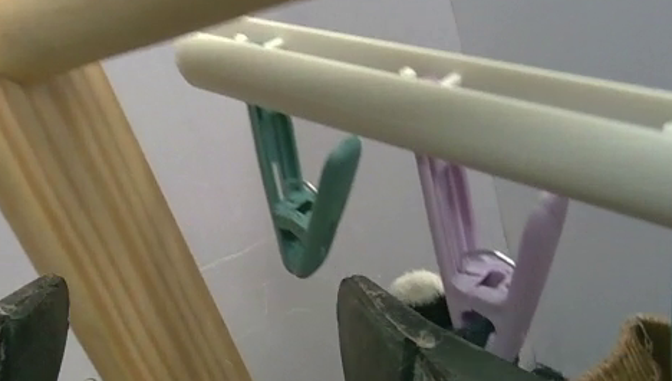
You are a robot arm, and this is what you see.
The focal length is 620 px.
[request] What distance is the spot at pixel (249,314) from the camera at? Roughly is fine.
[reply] about 573mm
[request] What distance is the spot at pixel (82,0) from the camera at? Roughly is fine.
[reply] about 129mm
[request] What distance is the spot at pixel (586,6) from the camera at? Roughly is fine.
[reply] about 556mm
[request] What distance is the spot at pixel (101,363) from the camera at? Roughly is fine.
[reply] about 183mm
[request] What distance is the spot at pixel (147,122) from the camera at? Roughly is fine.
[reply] about 492mm
